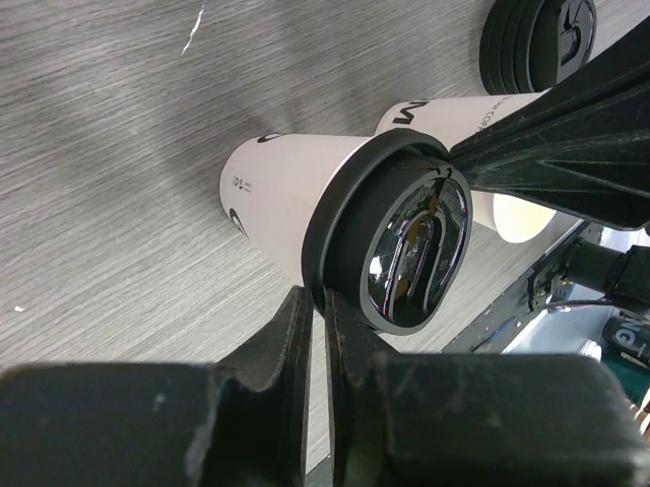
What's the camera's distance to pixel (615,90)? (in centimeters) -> 13.1 centimeters.
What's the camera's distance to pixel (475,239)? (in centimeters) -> 42.3 centimeters.
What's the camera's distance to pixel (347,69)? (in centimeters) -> 25.6 centimeters.
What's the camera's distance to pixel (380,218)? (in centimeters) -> 13.1 centimeters.
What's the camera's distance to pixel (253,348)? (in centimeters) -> 8.7 centimeters.
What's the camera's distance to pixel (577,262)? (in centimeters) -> 55.9 centimeters.
